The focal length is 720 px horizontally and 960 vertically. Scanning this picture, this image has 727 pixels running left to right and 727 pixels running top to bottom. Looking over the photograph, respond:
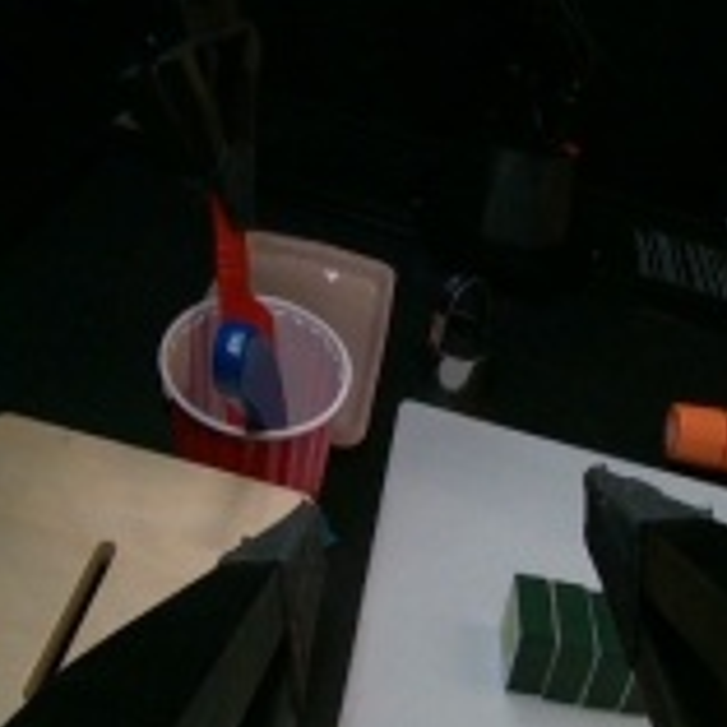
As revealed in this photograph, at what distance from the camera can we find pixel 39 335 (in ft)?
1.942

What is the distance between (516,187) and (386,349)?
20.4 centimetres

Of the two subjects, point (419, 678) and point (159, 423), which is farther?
point (159, 423)

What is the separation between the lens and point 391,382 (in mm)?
600

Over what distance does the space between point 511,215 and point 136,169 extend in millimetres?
397

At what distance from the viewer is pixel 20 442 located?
13.05 inches

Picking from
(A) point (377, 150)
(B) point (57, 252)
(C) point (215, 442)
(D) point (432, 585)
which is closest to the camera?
(C) point (215, 442)

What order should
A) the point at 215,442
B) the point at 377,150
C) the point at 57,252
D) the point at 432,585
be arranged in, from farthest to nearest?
the point at 377,150, the point at 57,252, the point at 432,585, the point at 215,442

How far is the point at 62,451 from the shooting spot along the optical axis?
0.329m

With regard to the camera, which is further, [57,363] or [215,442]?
[57,363]

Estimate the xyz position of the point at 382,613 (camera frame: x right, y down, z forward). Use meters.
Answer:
(0.012, 0.116, 0.437)

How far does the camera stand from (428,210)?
77.9 centimetres

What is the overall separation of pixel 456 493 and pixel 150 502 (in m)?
0.260

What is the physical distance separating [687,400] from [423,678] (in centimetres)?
37.5

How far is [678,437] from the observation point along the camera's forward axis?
57.1cm

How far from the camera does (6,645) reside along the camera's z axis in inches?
10.51

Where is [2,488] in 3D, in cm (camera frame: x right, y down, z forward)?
(-15.1, 4.0, 31.4)

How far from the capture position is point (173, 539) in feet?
0.981

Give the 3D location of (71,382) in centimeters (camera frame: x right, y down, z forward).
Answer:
(-21.7, 1.1, 56.1)

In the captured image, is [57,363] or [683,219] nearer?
[57,363]

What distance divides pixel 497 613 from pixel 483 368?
0.195 metres

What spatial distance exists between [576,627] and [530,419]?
0.218 m

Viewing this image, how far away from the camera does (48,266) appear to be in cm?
65.6
